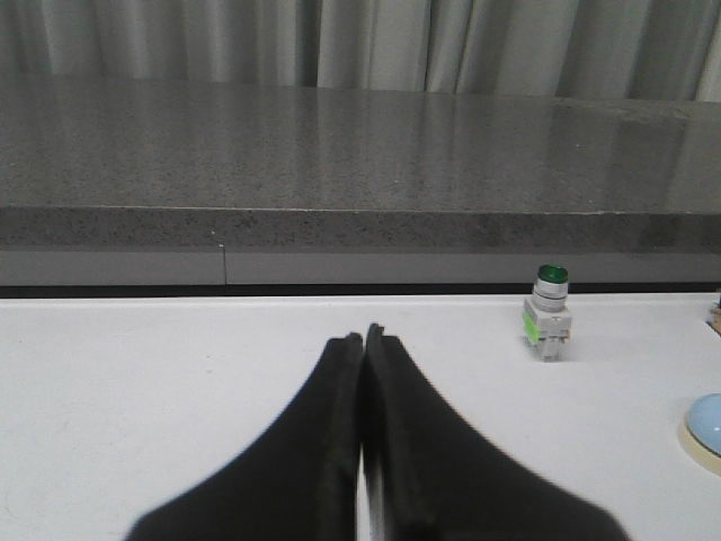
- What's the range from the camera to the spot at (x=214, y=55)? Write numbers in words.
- one hundred four centimetres
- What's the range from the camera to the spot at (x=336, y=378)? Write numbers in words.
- ten centimetres
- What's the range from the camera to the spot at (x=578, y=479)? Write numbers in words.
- thirty-seven centimetres
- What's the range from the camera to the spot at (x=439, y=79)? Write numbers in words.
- one hundred nine centimetres
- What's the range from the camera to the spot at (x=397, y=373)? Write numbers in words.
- ten centimetres
